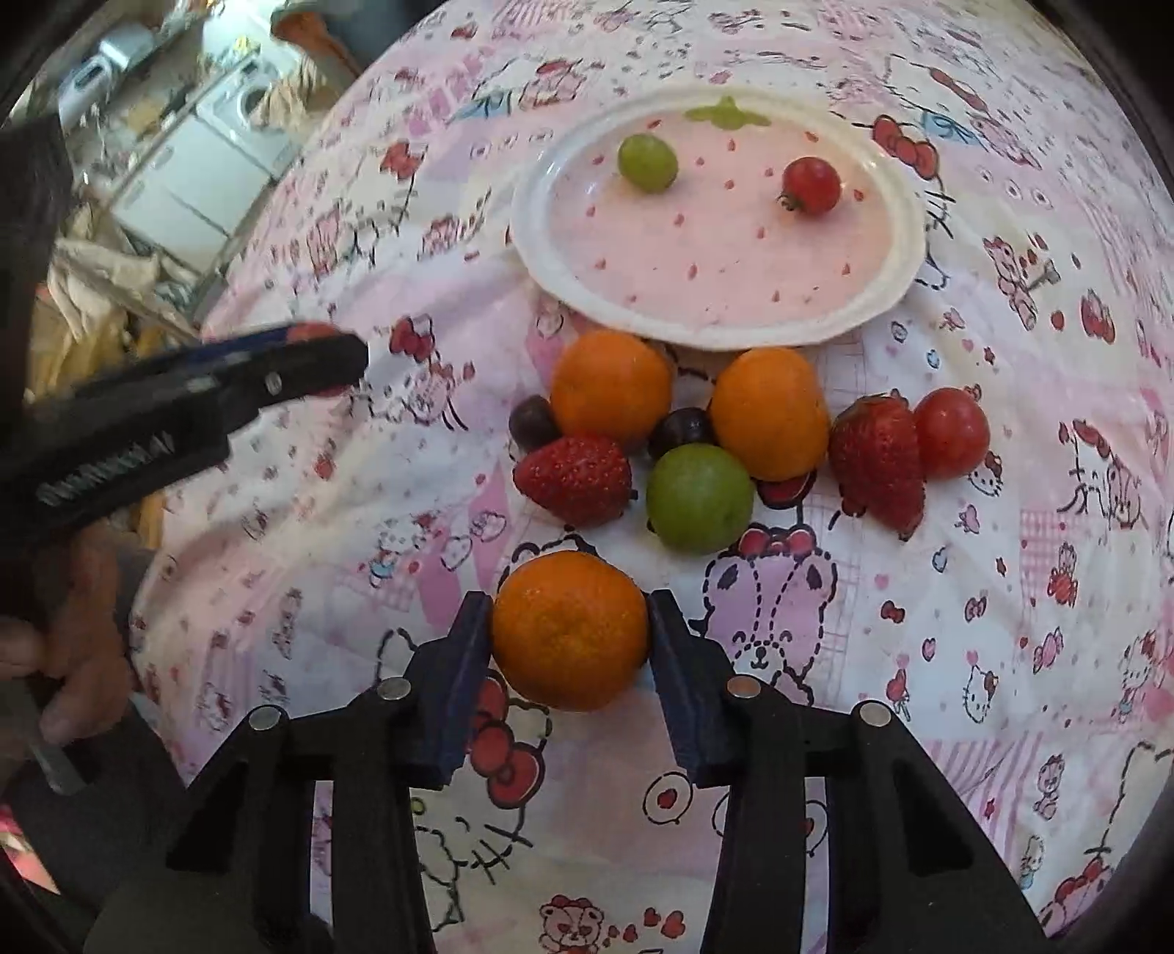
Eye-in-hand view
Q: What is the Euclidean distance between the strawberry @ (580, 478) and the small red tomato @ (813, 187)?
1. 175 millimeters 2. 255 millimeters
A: 1
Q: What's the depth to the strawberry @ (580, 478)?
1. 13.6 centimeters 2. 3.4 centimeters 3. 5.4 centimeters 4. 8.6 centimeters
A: 1
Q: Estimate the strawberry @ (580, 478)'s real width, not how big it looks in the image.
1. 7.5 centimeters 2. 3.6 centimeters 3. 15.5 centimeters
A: 2
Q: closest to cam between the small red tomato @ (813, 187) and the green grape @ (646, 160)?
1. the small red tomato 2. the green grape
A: 1
